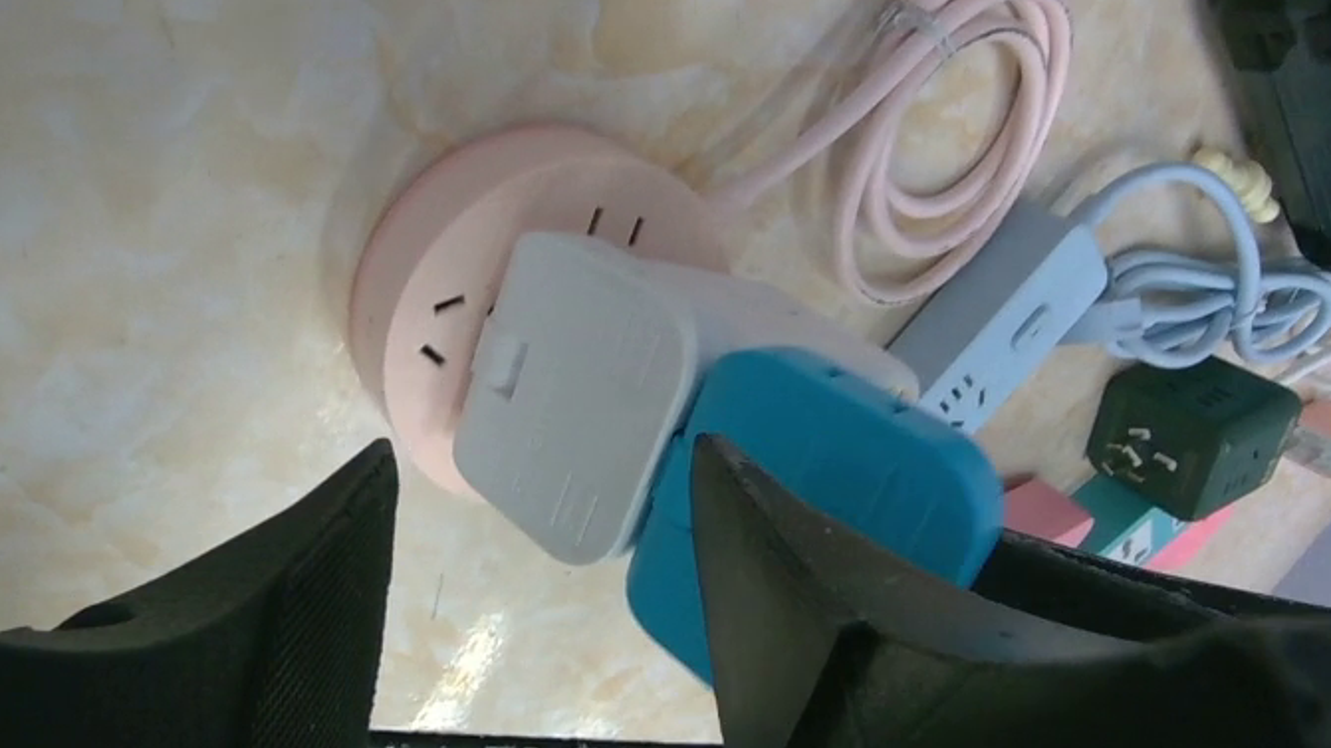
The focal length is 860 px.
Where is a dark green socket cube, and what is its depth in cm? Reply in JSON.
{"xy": [1193, 427], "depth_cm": 38.1}
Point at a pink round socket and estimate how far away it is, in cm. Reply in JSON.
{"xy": [544, 175], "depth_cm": 19.9}
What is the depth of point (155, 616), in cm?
7.3
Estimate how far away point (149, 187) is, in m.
0.188
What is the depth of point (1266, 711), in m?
0.036
